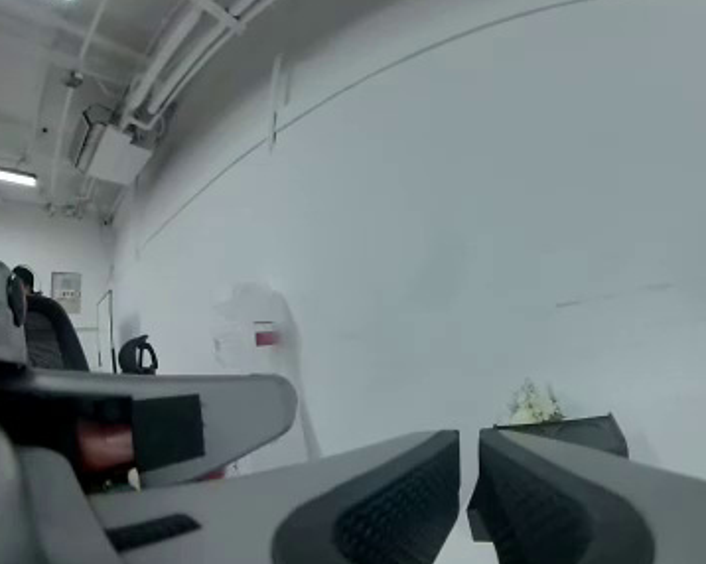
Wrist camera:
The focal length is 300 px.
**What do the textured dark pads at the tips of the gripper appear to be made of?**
Rubber or a similar soft plastic.

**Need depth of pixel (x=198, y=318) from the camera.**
196.2 centimetres

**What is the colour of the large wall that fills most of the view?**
The large wall is white.

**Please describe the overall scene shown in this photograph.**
The photograph shows an indoor space viewed from behind a gripper, with a large, mostly bare wall ahead. Pipes and a lit light fixture are visible overhead, and chairs stand in the background on the left. Pale flowers or foliage appear beside a dark, angular object at the lower right.

